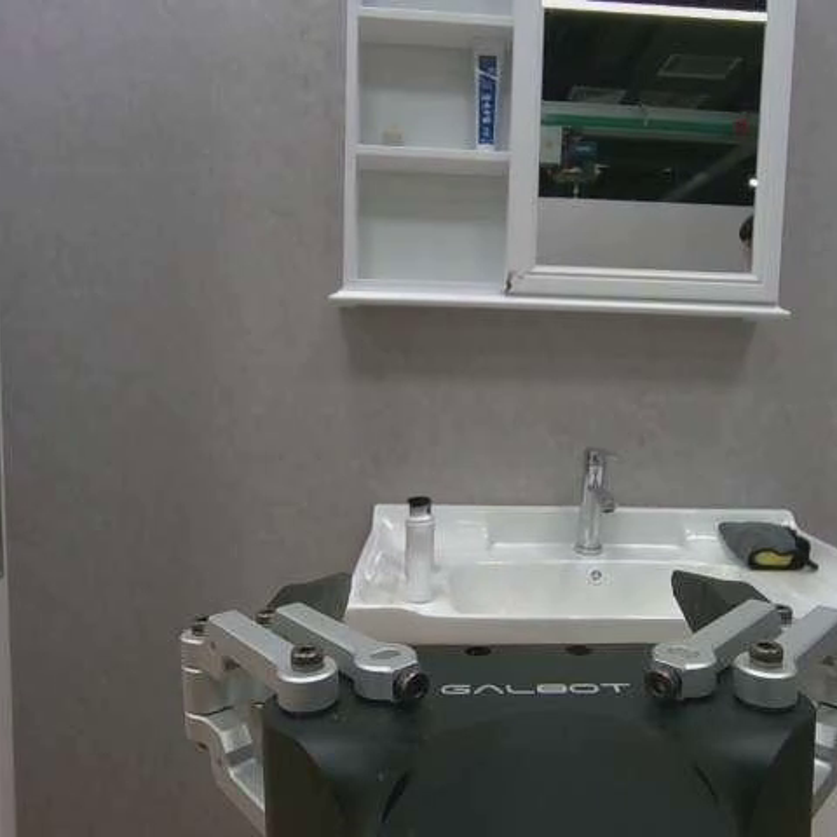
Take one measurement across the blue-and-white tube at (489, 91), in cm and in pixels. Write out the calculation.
True size ≈ 17.5 cm
Edge pixels: (489, 42), (489, 149)
Apparent size = 149 - 42 = 107 px
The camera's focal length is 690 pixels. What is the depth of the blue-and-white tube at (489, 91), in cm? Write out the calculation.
Depth = focal length * true size / apparent size = 690 * 17.5 / 107 = 112.9 cm
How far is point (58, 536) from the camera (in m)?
1.26
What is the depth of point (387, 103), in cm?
121.1
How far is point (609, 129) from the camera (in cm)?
116.2
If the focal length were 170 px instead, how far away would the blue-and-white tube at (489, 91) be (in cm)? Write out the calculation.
Depth = focal length * true size / apparent size = 170 * 17.5 / 107 = 27.8 cm
